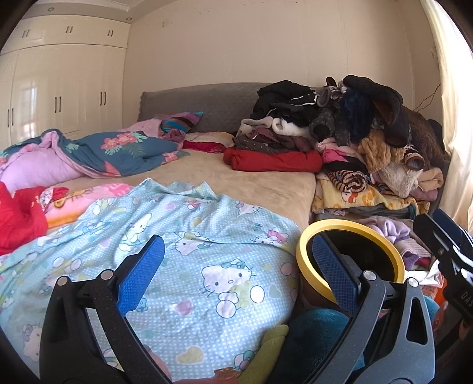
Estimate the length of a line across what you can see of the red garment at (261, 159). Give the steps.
Real size ≈ 56.5 cm
Endpoints: (223, 158), (322, 162)
Apparent size = √((322 − 223)² + (162 − 158)²) = 99 px
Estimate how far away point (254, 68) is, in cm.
156.9
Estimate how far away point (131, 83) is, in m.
2.205
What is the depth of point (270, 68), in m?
1.516
